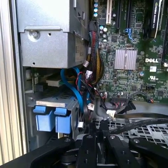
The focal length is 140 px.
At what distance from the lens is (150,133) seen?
0.29 m

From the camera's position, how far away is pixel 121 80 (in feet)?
1.01

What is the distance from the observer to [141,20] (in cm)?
27.5

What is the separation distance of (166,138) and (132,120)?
0.08 meters

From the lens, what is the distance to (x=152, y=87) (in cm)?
29.5

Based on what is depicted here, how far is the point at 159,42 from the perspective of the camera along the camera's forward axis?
278 mm

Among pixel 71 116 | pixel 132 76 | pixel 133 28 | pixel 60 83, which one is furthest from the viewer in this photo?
pixel 132 76

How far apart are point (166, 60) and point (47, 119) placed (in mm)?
243

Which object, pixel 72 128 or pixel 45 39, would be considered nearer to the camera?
pixel 45 39

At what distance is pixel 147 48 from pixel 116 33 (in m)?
0.07

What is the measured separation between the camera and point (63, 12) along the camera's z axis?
160 mm

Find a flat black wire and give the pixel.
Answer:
(143, 122)

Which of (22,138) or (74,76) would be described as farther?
(74,76)

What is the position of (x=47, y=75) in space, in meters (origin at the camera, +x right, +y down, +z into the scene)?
(-0.062, -0.015, 0.237)

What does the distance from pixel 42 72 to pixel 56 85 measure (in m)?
0.04

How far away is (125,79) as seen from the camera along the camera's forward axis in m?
0.31

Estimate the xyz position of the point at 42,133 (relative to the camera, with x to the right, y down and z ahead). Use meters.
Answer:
(-0.080, 0.095, 0.266)

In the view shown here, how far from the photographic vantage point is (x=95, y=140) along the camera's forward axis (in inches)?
4.19
